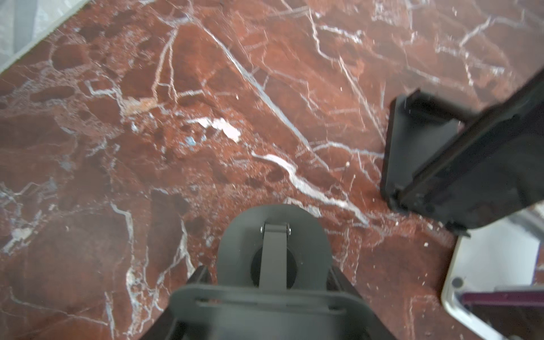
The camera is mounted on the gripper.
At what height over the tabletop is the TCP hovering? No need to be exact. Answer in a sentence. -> The tool tip's height over the tabletop is 73 mm.
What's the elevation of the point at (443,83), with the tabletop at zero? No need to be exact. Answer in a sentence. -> The point at (443,83) is 0 mm above the tabletop.
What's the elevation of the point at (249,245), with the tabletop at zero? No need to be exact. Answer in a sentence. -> The point at (249,245) is 28 mm above the tabletop.
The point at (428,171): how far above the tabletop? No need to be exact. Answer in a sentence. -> Relative to the tabletop, the height of the point at (428,171) is 55 mm.
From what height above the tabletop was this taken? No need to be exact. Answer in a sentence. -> The lens's height over the tabletop is 178 mm.
